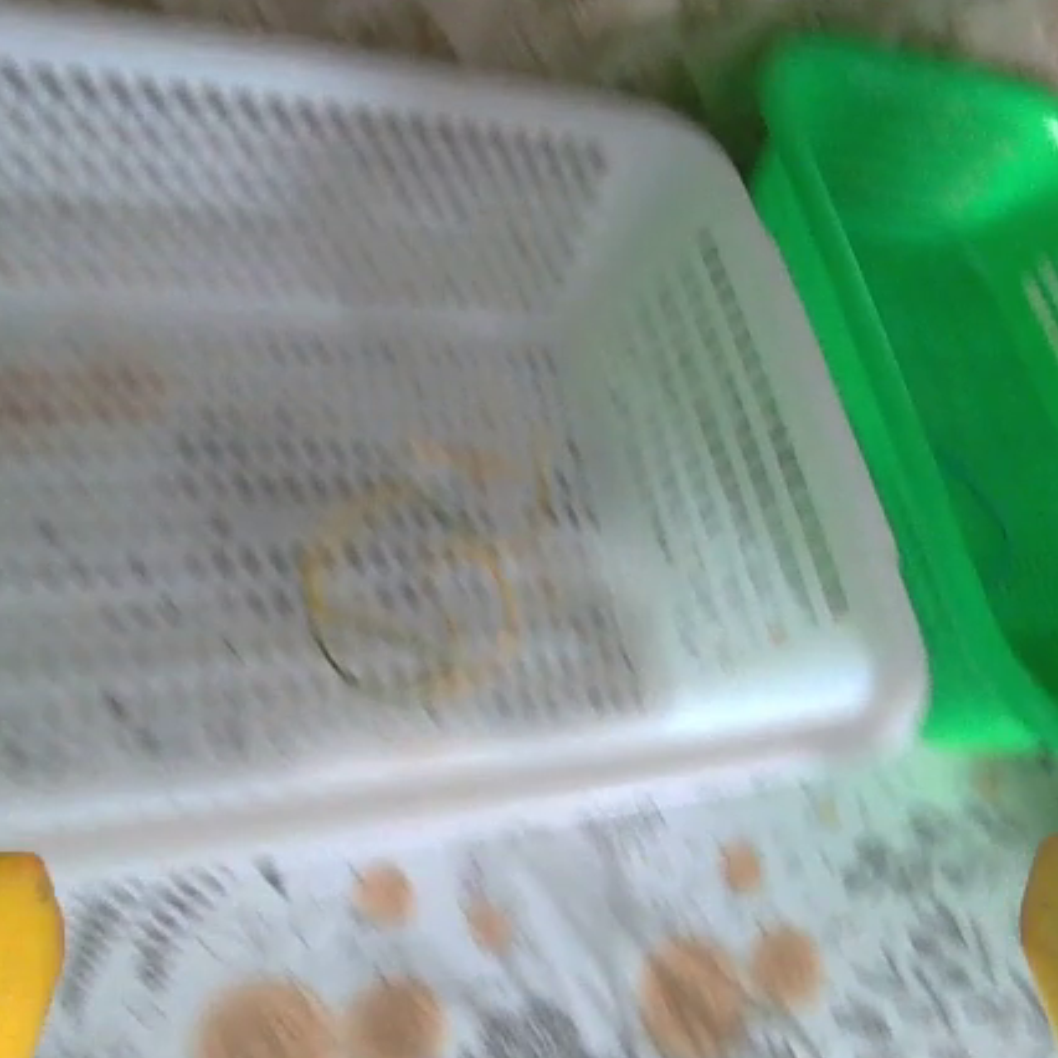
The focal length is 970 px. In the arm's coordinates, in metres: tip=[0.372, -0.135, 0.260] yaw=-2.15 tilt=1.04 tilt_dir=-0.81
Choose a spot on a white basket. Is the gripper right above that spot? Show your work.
White basket: at (95, 301)
Where the gripper would land: (254, 1048)
Gap right in the image ≈ -0.095 m
Gap up in the image ≈ 0.253 m
Image right, in the arm's axes = (cos(yaw), sin(yaw)) = (cos(-2.15), sin(-2.15)) = (-0.547, -0.837)
Image up, in the arm's axes = (-sin(yaw), cos(yaw)) = (0.837, -0.547)
Move = gap right · image right + gap up · image up = -0.095 · (-0.547, -0.837) + 0.253 · (0.837, -0.547) = (0.264, -0.059) m
Goal = tip + move = (0.372, -0.135) + (0.264, -0.059) = (0.636, -0.194) m
Distance to move = √(0.264² + (-0.059)²) = 0.271 m
Lined up (within 0.02 m)? 0.271 ≥ 0.02, so no
